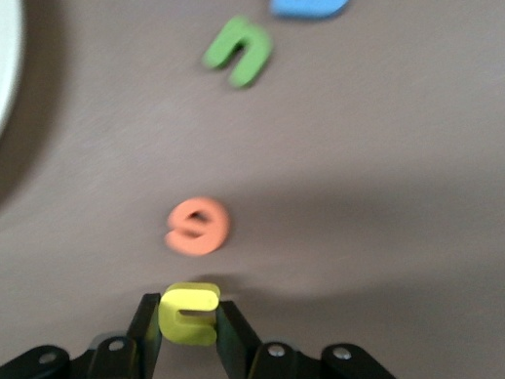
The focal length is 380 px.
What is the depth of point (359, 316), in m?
0.176
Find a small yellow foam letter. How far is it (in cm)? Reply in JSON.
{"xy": [188, 314], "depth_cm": 15.4}
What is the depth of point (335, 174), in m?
0.174
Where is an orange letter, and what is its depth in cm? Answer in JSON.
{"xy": [196, 224], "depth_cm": 17.1}
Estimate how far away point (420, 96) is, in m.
0.171
